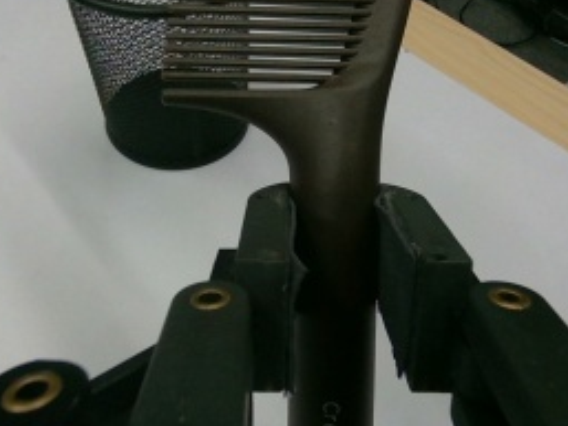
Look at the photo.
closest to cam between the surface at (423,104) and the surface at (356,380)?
the surface at (356,380)
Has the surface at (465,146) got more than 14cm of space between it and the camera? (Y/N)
Y
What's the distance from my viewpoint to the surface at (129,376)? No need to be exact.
7cm
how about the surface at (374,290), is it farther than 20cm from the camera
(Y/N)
N
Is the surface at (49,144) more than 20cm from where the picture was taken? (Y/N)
Y
